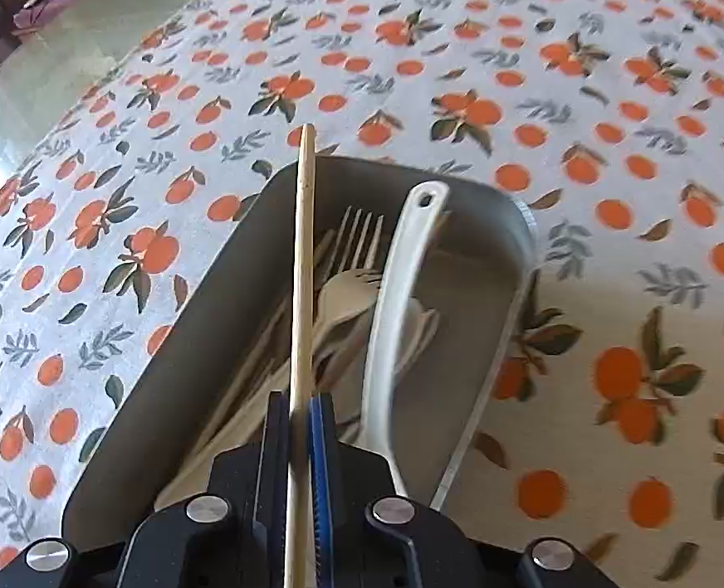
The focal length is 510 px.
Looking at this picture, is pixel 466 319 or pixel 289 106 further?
pixel 289 106

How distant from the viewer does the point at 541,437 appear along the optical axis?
0.651ft

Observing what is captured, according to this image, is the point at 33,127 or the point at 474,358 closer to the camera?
the point at 474,358

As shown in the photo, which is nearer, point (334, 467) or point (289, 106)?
point (334, 467)

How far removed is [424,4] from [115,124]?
0.967ft

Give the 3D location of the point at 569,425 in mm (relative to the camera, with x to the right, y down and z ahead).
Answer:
(88, 55, 199)

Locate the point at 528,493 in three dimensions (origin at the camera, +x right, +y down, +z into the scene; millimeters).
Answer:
(68, 79, 187)

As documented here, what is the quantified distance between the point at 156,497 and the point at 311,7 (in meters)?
0.44

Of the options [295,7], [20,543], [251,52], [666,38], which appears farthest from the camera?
[295,7]

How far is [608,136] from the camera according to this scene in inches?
11.10

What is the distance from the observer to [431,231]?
190 millimetres

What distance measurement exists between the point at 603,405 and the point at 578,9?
34.7 centimetres

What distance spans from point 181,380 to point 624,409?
0.622 feet

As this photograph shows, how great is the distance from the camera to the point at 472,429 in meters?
0.16

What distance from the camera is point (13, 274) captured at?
31.1 cm

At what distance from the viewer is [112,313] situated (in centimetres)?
27.3

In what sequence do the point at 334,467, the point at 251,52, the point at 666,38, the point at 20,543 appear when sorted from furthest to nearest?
the point at 251,52 > the point at 666,38 > the point at 20,543 > the point at 334,467

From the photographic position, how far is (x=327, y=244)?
0.27 meters

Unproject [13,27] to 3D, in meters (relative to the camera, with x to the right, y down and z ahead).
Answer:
(-1.084, -0.861, 1.187)

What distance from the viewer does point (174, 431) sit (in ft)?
0.67

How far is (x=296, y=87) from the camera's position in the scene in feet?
1.18

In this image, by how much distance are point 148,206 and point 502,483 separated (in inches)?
10.71

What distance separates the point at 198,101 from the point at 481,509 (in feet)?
1.17
